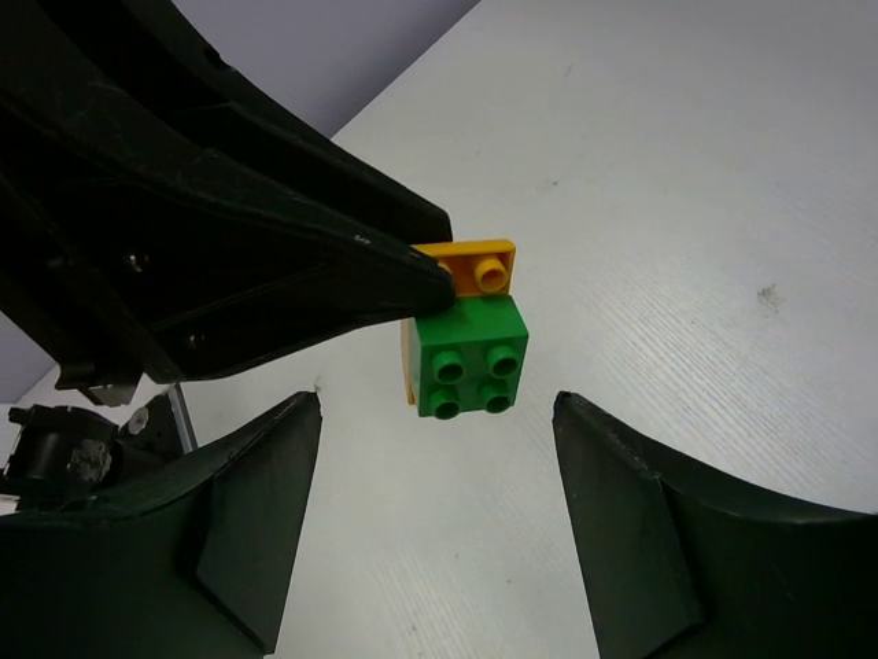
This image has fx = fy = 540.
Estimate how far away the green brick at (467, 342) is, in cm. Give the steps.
Physical span ≈ 3.4 cm
Endpoints: (464, 298), (473, 410)
Apparent span = √((473 − 464)² + (410 − 298)²) = 112 px
Distance = focal length × physical span / apparent span = 540 × 3.4 / 112 = 16.4 cm
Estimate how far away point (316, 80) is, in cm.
63.7
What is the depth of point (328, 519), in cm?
42.0
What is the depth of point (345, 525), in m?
0.411
